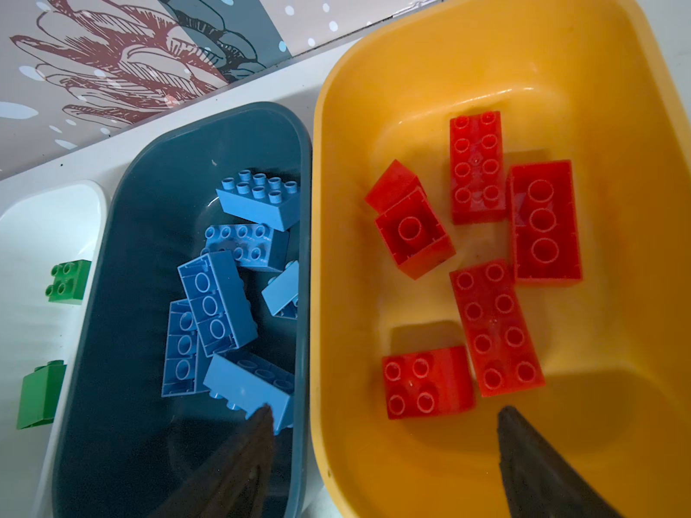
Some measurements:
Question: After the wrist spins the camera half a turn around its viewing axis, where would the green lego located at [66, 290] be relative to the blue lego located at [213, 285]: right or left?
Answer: Right.

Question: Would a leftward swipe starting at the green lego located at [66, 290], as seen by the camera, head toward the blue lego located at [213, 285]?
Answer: No.

